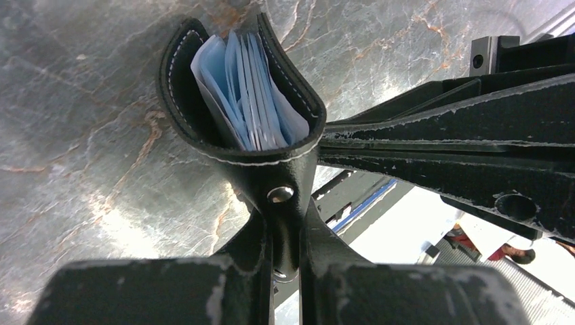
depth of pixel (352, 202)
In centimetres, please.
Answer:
Estimated at 27.0 centimetres.
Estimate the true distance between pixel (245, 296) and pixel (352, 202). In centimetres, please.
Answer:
Roughly 23.5 centimetres in a straight line.
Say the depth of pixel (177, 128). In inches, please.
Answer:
Roughly 2.8 inches.
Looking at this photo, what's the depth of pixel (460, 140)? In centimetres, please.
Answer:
The depth is 8.8 centimetres.
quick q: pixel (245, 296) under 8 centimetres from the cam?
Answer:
yep
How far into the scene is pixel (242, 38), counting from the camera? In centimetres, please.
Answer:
That's 9.7 centimetres.
